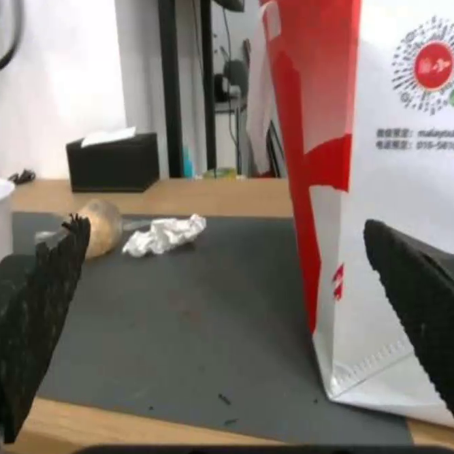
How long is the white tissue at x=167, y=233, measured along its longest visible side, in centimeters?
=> 13.8 centimeters
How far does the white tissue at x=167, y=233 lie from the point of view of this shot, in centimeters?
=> 50.7 centimeters
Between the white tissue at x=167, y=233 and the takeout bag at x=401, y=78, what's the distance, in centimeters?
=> 35.7 centimeters
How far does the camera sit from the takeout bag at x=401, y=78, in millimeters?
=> 206 millimeters
